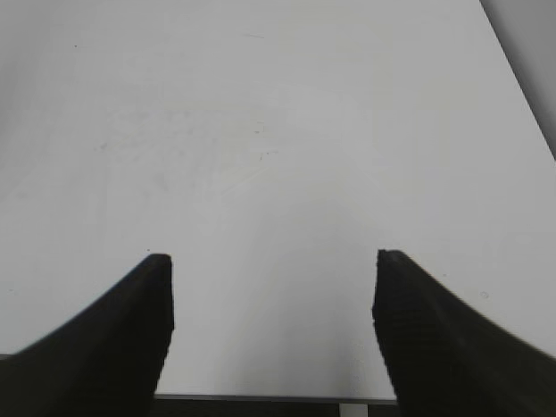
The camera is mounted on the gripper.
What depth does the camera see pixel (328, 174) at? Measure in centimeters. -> 45.1
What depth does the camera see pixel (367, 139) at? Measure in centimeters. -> 47.9
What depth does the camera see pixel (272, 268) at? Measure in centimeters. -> 39.0
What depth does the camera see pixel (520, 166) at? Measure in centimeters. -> 46.3
